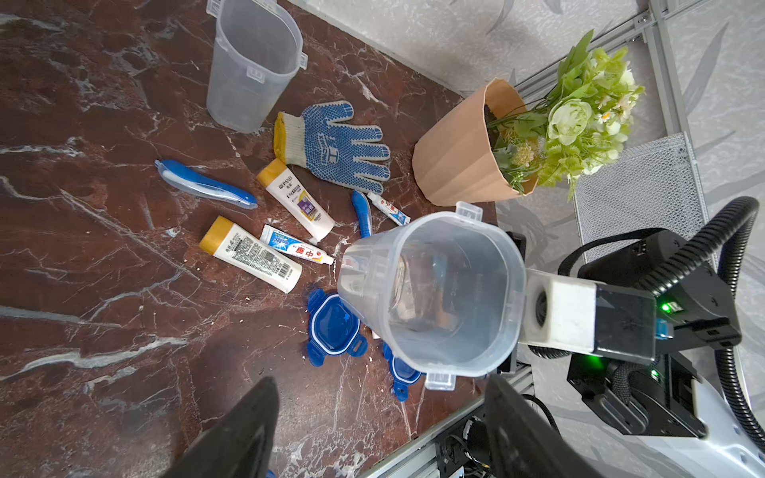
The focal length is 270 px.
<question>How far are the pincers' tips from the toothpaste tube at (275, 238)? Reply in plain English.</question>
<answer>Right now, the toothpaste tube at (275, 238) is 0.312 m from the gripper tips.</answer>
<question>How far is the glove at (333, 148) from the end effector fingertips? Reply in plain English.</question>
<answer>The gap between the jaw tips and the glove at (333, 148) is about 0.400 m.</answer>
